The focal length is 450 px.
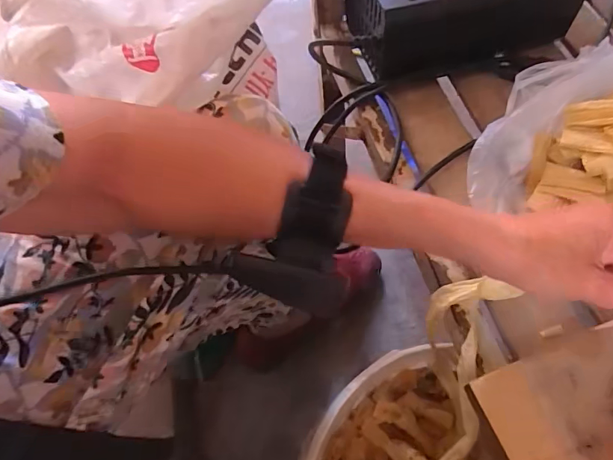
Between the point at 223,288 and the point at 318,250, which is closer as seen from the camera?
the point at 318,250

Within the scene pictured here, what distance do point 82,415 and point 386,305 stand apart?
1.582 ft

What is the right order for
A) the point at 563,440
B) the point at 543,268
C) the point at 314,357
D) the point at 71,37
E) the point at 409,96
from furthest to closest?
the point at 314,357, the point at 409,96, the point at 71,37, the point at 563,440, the point at 543,268

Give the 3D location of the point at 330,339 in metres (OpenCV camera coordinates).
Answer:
(0.038, 0.154, 0.662)

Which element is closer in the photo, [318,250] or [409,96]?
[318,250]

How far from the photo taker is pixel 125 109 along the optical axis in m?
0.251

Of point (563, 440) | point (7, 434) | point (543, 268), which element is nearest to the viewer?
point (543, 268)

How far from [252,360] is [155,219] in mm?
432

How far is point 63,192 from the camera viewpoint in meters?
0.237

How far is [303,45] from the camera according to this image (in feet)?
3.154

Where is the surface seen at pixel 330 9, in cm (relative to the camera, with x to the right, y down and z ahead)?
(2.7, -23.8, 47.1)

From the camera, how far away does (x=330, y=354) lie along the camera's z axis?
2.162 feet

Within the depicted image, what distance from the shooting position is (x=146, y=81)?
1.089ft

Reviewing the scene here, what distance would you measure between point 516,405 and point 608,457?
0.058 m

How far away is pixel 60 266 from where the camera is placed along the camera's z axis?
0.309 m

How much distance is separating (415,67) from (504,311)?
240 millimetres

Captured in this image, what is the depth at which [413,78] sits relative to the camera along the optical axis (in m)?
0.420

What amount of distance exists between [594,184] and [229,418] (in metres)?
0.545

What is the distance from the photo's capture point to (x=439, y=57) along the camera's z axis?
40.6 centimetres

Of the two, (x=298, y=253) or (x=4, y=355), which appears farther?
(x=4, y=355)

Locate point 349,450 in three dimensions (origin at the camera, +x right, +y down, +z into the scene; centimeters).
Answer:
(4.2, 19.6, 42.1)

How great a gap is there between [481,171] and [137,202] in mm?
258

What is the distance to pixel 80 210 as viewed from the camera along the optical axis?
0.833ft
